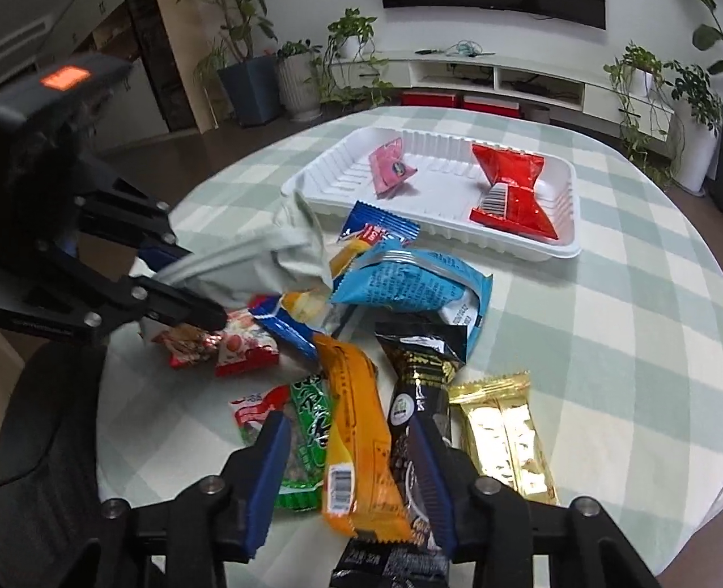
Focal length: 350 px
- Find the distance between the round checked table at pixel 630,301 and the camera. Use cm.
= 21.5
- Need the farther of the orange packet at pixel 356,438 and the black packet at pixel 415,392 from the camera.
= black packet
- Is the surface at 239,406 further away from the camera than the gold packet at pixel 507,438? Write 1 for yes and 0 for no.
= 1
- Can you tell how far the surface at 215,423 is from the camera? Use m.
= 0.188
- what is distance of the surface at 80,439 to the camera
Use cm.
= 17.7
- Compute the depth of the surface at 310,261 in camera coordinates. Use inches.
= 5.8
